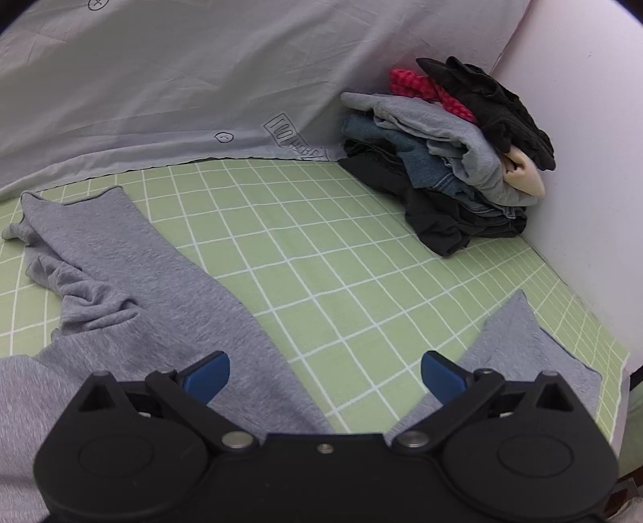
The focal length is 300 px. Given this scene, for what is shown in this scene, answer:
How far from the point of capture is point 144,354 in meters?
0.167

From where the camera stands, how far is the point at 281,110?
41.2 centimetres

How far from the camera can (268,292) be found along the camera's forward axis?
254 mm

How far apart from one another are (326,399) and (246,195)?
25.8cm

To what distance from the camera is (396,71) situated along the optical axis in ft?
1.240

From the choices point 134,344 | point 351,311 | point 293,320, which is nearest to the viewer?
point 134,344

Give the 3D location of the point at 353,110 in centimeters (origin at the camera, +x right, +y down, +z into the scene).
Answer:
(4.1, -28.1, 44.0)

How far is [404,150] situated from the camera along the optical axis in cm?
36.7

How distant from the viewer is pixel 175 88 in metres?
0.308

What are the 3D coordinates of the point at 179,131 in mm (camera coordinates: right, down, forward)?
(-218, -217, 358)

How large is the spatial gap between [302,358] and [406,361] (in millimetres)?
91

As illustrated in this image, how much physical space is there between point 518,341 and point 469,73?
33.6 cm

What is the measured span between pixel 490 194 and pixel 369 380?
11.75 inches

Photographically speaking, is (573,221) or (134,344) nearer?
(134,344)

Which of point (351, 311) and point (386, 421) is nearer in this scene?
point (386, 421)

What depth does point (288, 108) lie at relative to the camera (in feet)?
1.350

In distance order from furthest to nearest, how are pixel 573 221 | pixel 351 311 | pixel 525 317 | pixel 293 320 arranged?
pixel 573 221 > pixel 525 317 > pixel 351 311 > pixel 293 320

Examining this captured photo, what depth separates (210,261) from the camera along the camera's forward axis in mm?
258

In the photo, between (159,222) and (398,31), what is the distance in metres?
0.439

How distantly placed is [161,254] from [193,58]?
0.281 m

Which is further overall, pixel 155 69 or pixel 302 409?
pixel 155 69

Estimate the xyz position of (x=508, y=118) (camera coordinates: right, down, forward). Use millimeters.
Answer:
(212, -190, 267)

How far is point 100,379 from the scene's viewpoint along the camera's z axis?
0.226ft
